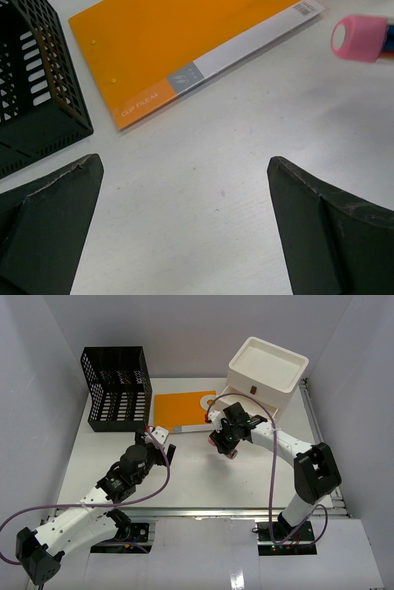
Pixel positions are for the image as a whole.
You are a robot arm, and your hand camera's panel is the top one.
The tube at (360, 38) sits 274 mm from the camera.
